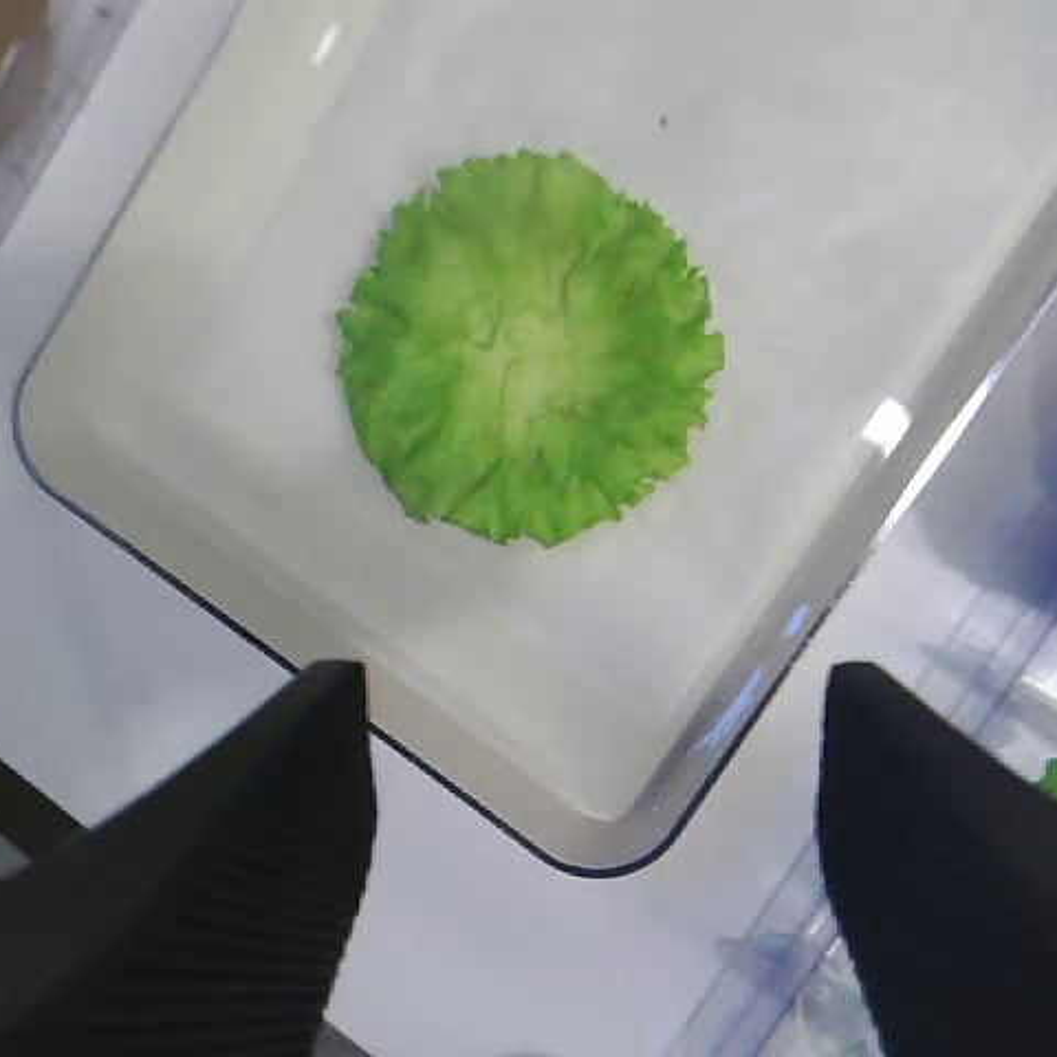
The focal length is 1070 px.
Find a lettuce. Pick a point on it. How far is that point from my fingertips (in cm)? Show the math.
Where the fingertips would meet: pixel (601, 715), depth ≈ 12.2 cm
Lettuce: pixel (534, 351), depth ≈ 32.1 cm
Forward = object depth - fingertip depth = 32.1 - 12.2 = 19.9 cm
Right of the fingertips ≈ -2.1 cm
Down from the fingertips ≈ -6.8 cm
Straight-line distance = √(forward² + right² + down²) = √(19.9² + (-2.1)² + (-6.8)²) = 21.1 cm
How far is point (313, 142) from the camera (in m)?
0.349
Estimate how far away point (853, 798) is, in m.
0.108
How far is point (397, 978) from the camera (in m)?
0.347
